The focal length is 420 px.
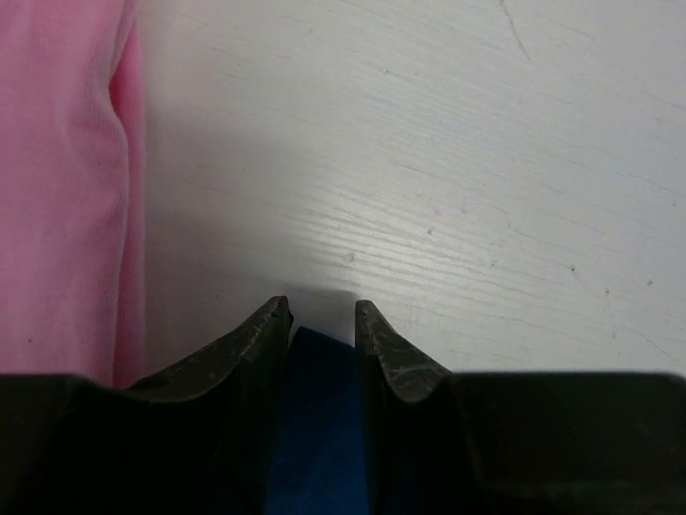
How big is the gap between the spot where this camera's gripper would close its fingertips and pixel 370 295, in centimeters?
2.0

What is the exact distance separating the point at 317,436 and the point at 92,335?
9.1 cm

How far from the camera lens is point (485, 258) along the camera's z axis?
0.16 metres

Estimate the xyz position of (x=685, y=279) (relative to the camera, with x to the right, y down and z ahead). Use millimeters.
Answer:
(149, 8, 177)

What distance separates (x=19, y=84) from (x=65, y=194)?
2.5 cm

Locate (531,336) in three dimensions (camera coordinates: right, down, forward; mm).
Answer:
(79, 30, 168)

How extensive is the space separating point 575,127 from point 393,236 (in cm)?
8.4

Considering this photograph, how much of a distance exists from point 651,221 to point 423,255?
9.9 cm

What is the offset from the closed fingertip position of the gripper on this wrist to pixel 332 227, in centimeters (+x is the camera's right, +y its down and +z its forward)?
(0.5, -2.9, 0.2)

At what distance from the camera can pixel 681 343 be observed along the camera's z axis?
7.06 inches

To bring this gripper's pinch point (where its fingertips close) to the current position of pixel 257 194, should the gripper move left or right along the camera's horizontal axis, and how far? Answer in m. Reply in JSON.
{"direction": "left", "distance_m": 0.022}

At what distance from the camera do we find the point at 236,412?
7.3 cm

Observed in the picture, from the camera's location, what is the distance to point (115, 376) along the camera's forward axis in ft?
0.36

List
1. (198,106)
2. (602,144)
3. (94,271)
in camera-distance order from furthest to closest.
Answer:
(602,144) → (198,106) → (94,271)

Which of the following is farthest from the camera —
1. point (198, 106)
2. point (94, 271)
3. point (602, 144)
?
point (602, 144)

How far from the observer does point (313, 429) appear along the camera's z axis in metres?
0.16

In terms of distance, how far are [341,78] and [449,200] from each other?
5.9 cm

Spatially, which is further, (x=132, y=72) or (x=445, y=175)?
(x=445, y=175)

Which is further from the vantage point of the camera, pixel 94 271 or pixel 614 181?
pixel 614 181

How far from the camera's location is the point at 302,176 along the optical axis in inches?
5.85

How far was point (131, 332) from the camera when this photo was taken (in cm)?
11.4

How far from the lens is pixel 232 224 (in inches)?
5.76

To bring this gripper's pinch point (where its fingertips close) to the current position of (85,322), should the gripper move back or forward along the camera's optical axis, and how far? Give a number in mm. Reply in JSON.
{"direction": "back", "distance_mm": 50}

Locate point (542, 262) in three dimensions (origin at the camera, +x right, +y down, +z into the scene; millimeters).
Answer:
(82, 0, 166)

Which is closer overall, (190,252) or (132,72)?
(132,72)

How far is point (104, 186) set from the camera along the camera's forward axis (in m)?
0.10

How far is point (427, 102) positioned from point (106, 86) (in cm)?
10.5
